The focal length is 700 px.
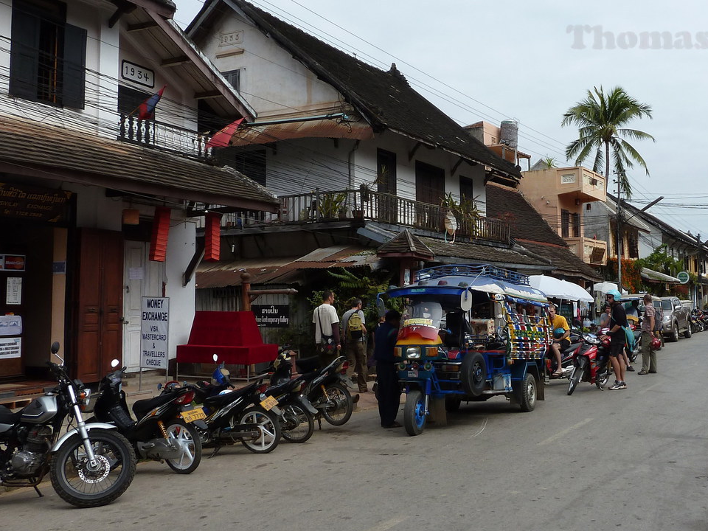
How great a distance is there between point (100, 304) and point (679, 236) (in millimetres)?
55673

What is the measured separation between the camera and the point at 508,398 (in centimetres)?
1209

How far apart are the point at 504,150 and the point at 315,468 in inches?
1185

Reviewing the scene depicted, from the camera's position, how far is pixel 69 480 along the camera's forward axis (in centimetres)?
666

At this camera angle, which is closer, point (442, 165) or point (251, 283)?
point (251, 283)

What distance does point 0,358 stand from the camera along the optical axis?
11.8m

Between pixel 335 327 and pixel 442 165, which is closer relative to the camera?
pixel 335 327

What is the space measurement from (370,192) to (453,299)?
931 cm

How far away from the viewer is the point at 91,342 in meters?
12.2

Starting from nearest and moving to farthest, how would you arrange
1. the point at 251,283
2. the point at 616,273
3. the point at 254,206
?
1. the point at 254,206
2. the point at 251,283
3. the point at 616,273

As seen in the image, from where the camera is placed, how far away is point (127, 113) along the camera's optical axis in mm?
13622

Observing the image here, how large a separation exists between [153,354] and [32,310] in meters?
2.35

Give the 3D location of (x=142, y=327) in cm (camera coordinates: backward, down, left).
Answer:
(-1203, 104, 352)

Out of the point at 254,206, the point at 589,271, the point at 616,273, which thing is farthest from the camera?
the point at 616,273

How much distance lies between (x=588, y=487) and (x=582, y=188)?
32.2 m

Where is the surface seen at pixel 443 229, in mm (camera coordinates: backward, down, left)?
(-23201, -1186, -2976)

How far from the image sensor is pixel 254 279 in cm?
1875

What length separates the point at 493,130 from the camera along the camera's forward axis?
3701cm

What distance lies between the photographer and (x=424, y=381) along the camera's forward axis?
1002 cm

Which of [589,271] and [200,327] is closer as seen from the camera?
[200,327]

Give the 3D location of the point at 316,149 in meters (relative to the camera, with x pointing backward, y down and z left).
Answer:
(-21.59, -3.54, 1.15)

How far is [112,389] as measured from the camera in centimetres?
737

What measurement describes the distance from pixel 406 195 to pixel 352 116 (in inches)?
157
